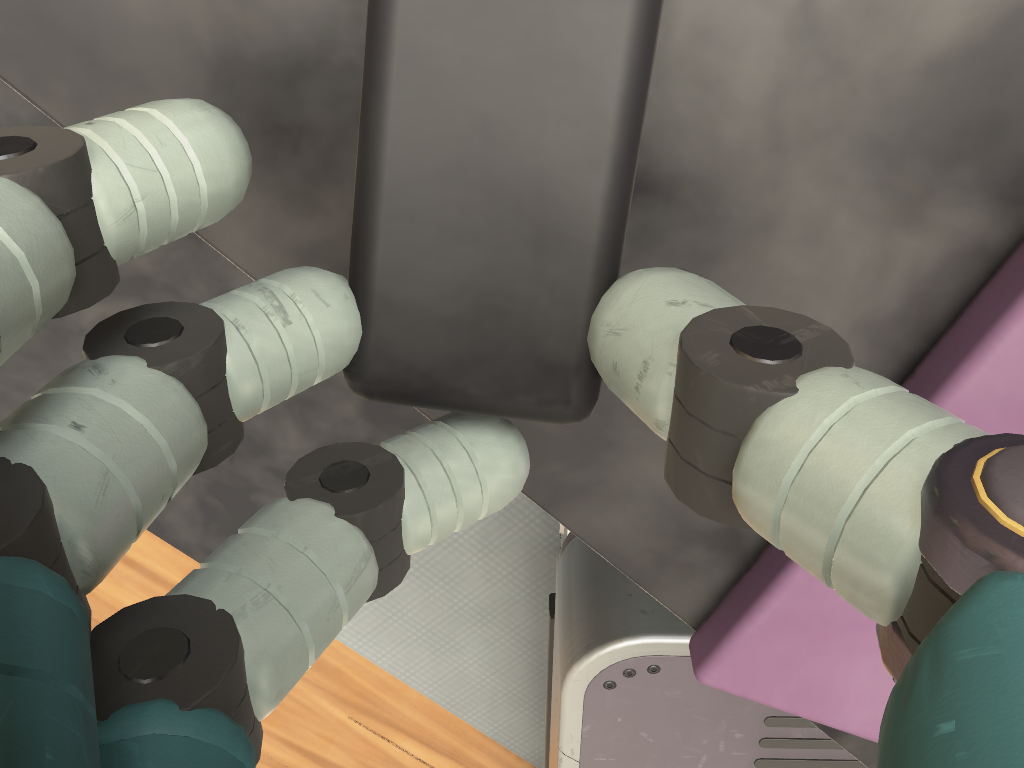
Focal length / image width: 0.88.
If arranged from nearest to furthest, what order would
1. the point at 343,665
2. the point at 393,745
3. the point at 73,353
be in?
the point at 73,353 → the point at 343,665 → the point at 393,745

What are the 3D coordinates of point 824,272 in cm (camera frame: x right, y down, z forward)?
(9.0, -3.2, 26.2)

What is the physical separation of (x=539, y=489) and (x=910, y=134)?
0.16 metres

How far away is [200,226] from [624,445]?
6.39 inches

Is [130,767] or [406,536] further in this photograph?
[406,536]

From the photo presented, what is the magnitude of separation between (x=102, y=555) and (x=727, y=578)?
238mm

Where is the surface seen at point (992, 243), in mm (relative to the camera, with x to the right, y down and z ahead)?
(136, -40, 256)

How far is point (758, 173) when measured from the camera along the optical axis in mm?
246

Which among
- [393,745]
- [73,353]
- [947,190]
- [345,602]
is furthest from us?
[393,745]

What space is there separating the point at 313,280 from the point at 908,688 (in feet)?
0.44

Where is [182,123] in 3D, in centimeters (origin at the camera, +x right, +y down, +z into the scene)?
(-6.1, -4.9, 16.9)

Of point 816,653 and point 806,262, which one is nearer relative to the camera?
point 806,262

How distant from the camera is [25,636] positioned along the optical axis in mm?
113

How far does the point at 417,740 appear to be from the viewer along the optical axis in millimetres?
1088

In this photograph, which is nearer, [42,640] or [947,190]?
[42,640]

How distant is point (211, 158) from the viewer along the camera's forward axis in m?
0.17

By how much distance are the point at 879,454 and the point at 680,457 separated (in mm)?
40

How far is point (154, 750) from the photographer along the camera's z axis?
13.7 cm

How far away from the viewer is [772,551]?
0.31 m

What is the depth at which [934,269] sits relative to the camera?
261 millimetres

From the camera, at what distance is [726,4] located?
0.22m

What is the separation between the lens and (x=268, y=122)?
0.791 ft
